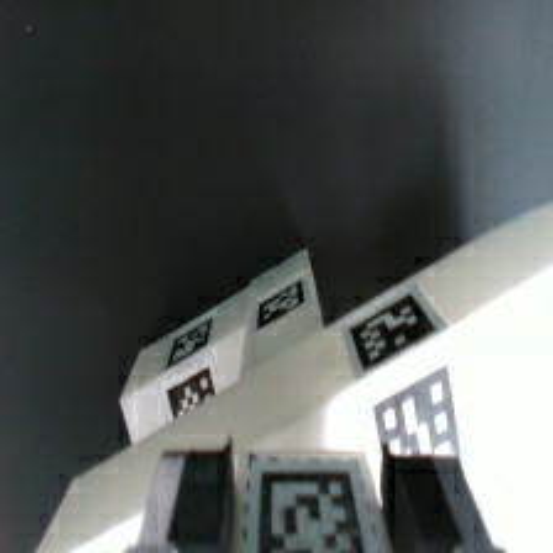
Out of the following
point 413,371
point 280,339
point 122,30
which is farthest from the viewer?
point 122,30

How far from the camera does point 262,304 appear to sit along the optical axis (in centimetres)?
16.0

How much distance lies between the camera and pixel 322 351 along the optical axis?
4.32 inches

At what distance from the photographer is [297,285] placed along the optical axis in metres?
0.163

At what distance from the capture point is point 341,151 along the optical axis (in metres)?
0.189

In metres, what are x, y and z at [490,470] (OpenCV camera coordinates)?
(0.053, 0.028, 0.098)

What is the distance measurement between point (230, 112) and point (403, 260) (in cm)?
9.5

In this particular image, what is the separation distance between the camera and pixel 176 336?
0.597 ft

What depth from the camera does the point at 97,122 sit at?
0.606ft

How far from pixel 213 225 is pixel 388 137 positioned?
0.089 m

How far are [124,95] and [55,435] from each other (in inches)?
4.18

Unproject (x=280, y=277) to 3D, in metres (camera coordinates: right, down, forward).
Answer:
(0.000, 0.001, 0.173)

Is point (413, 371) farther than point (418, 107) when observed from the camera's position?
No

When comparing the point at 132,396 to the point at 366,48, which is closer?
the point at 132,396

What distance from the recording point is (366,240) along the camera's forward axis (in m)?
0.195

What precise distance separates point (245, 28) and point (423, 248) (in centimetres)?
10.5

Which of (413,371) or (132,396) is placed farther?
(132,396)

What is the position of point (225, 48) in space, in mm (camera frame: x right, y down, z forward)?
(-25, -59, 182)

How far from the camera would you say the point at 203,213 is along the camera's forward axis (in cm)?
19.1

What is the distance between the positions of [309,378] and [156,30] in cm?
12.8

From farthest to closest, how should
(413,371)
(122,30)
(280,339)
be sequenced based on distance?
(122,30)
(280,339)
(413,371)

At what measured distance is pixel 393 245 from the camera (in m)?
0.195

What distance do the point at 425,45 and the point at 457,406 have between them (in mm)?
121
